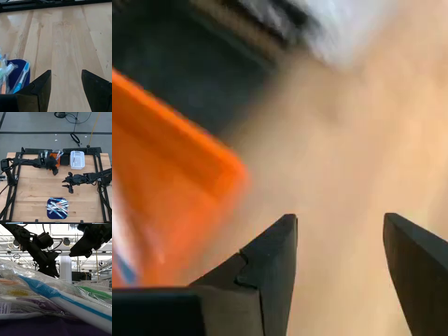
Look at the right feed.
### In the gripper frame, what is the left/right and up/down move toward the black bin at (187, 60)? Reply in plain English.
Move 10.1 centimetres left and 5.6 centimetres up to align with the black bin at (187, 60).

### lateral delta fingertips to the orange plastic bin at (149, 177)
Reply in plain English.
It comes to 11.0 centimetres left.

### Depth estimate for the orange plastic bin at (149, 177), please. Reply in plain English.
Approximately 18.6 centimetres.

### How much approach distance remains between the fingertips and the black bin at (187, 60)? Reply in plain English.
Looks like 13.9 centimetres.

